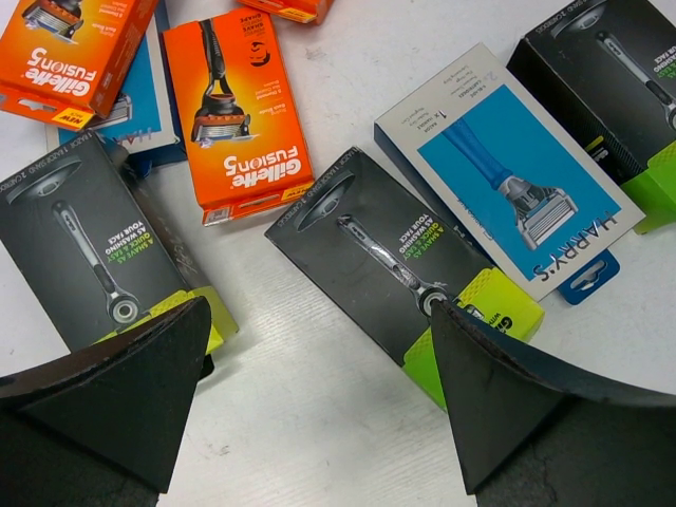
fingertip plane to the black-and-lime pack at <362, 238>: 11.9 centimeters.
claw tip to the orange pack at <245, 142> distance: 24.4 centimeters.
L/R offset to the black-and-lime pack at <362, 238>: Right 2.2 centimeters.
